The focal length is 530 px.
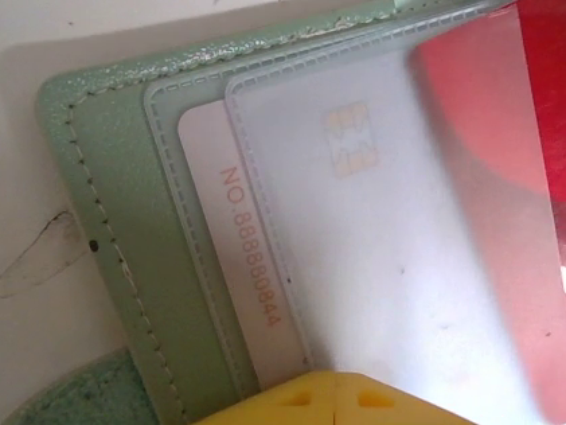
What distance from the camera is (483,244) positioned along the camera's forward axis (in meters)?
0.100

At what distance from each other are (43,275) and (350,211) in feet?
0.159

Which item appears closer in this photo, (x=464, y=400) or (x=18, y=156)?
(x=18, y=156)

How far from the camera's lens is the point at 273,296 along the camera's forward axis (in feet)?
0.292

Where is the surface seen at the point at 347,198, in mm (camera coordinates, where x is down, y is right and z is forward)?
(-2, 11, 91)

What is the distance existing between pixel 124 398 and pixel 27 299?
0.021 metres

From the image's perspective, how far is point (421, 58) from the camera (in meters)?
0.091

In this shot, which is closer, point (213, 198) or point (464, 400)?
point (213, 198)

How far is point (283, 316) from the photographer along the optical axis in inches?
3.54

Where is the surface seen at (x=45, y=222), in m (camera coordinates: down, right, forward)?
(0.001, -0.033, 0.078)

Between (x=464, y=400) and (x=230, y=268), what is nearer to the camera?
(x=230, y=268)

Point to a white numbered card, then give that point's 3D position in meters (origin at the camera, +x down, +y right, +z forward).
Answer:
(235, 244), at (0.005, -0.007, 0.085)

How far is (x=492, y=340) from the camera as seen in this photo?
10.5 centimetres

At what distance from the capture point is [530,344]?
0.107 m

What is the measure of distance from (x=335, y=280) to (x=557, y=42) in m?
0.057

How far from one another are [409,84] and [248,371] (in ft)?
0.184

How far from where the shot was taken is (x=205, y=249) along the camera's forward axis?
3.30 inches

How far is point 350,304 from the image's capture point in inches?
3.71
